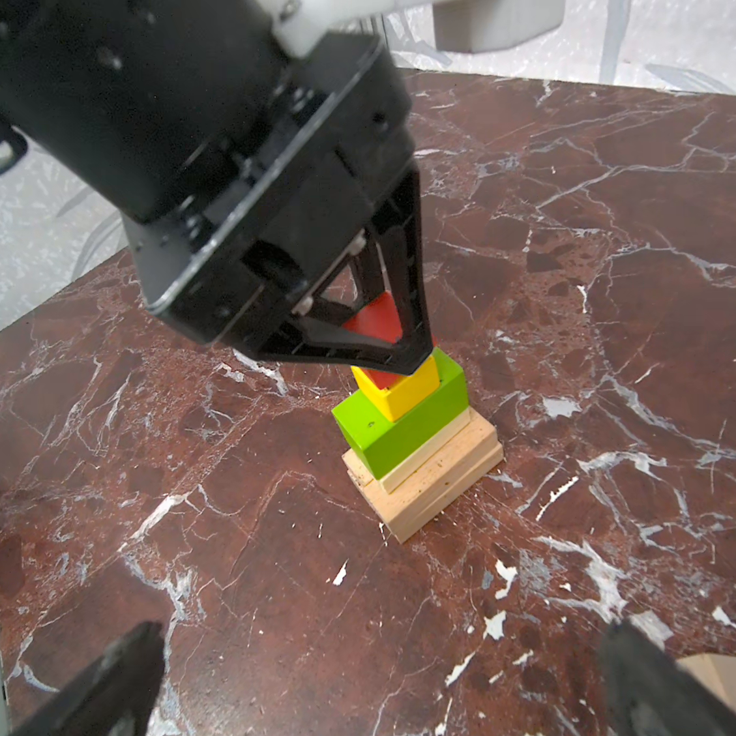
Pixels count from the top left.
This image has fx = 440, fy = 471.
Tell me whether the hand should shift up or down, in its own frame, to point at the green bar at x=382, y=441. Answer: Down.
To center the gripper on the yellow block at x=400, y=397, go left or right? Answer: Right.
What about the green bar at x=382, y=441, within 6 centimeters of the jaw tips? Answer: No.
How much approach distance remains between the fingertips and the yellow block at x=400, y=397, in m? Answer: Around 0.111 meters.
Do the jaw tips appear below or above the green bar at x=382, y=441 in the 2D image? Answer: Below.
